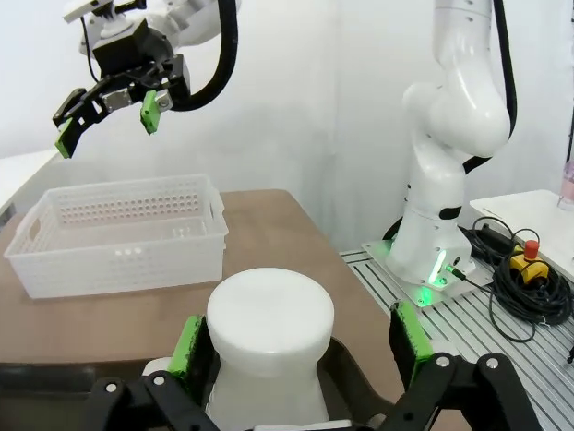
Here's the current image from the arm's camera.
Q: Tell me how far it is between the point at [356, 110] and the point at [484, 121]. Answer in feet.
A: Approximately 3.2 ft.
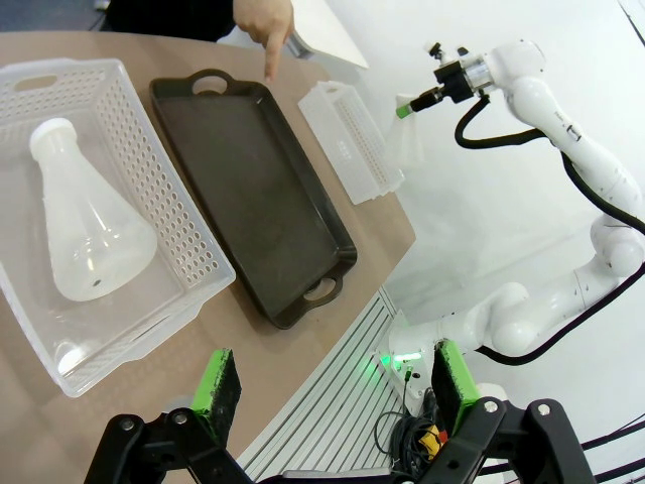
Q: Tell me how far it is between the point at [286, 386] and the point at [585, 124]. Answer in feet.
A: Approximately 5.1 ft.
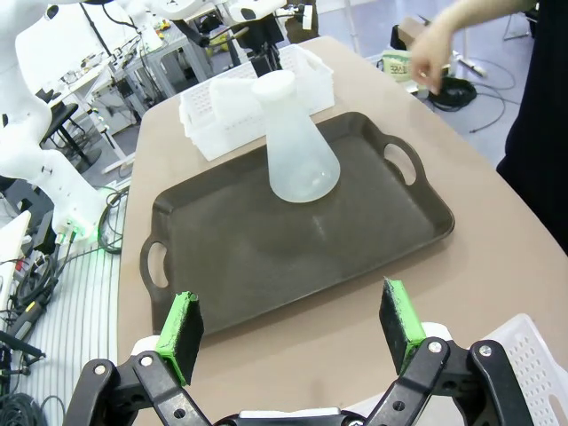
Q: Tell me how far it is between the point at [239, 89] and the point at [365, 312]. Answer in feet.
A: Approximately 1.5 ft.
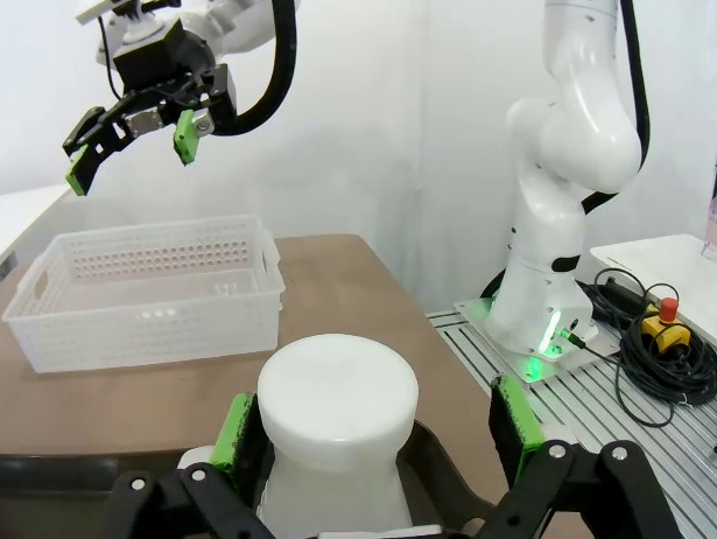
Q: Tell me how far it is between the point at [295, 383] and the point at [167, 249]. Answer in feet.
A: Approximately 1.5 ft.
